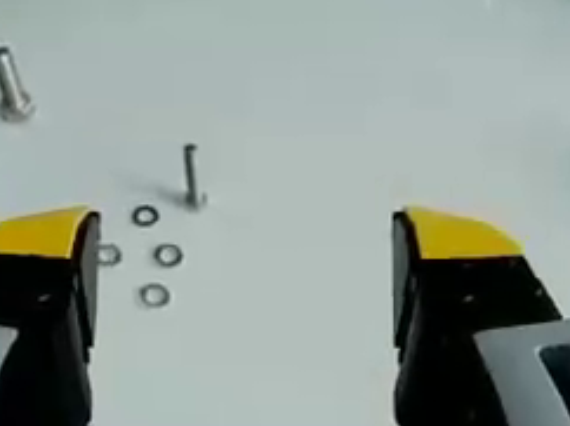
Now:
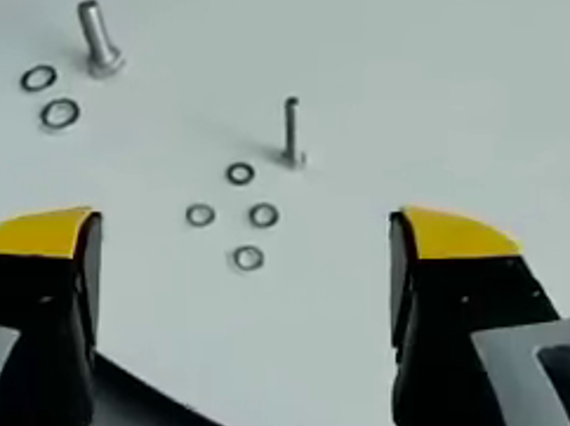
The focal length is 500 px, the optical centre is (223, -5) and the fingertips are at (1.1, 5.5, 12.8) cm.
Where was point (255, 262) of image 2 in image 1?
[162, 299]
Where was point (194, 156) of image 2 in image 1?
[101, 199]
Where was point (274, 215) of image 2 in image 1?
[178, 254]
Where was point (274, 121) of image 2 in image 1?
[175, 166]
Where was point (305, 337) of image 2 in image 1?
[214, 369]
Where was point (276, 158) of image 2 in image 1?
[179, 201]
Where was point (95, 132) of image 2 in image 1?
[7, 175]
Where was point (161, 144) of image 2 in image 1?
[70, 187]
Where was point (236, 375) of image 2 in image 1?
[151, 405]
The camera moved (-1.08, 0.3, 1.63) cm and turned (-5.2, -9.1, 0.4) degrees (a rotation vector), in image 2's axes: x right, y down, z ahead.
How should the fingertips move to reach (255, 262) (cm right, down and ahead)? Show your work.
Match in image 1: (162, 299)
Lens distortion: too large to triangulate
Estimated depth ≈ 26.5 cm
Right of the camera ≈ 1.9 cm
Down from the camera ≈ 15.8 cm
From the fingertips = (right, down, depth) - fingertips = (1.9, 15.8, 26.5) - (1.1, 5.5, 12.8) = (0.8, 10.3, 13.7) cm
If I closed now, would that point be between the fingertips? no
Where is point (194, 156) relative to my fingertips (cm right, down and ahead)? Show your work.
Match in image 1: (101, 199)
Lens distortion: too large to triangulate
Estimated depth ≈ 33.8 cm
Right of the camera ≈ -2.1 cm
Down from the camera ≈ 11.3 cm
From the fingertips = (right, down, depth) - fingertips = (-2.1, 11.3, 33.8) - (1.1, 5.5, 12.8) = (-3.2, 5.8, 21.0) cm
If I closed now, would that point be between the fingertips? no
